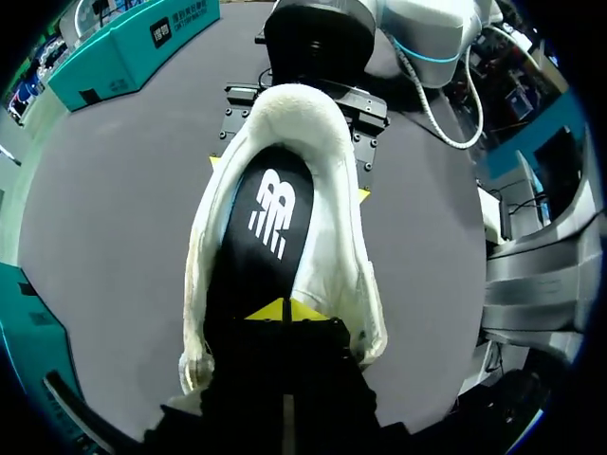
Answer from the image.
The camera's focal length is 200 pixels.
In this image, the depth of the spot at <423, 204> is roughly 21.1 cm.
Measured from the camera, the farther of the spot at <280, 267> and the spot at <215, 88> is the spot at <215, 88>.
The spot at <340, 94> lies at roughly 12.3 cm from the camera.
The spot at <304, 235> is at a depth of 14.3 cm.
